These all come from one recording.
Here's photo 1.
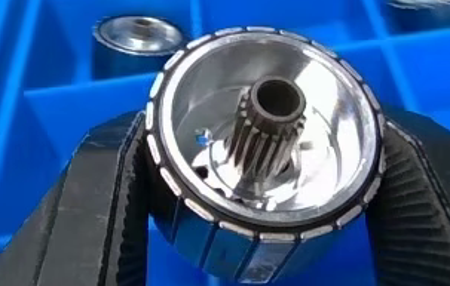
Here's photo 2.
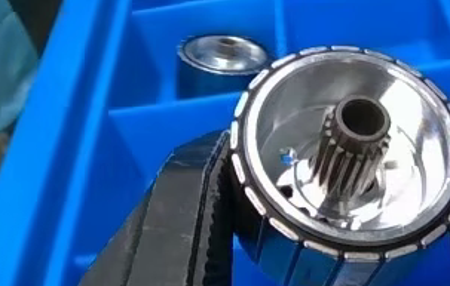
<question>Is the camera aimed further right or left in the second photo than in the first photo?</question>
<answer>left</answer>
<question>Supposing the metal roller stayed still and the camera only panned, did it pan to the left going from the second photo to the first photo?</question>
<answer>no</answer>
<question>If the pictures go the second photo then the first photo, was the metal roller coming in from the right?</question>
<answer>yes</answer>
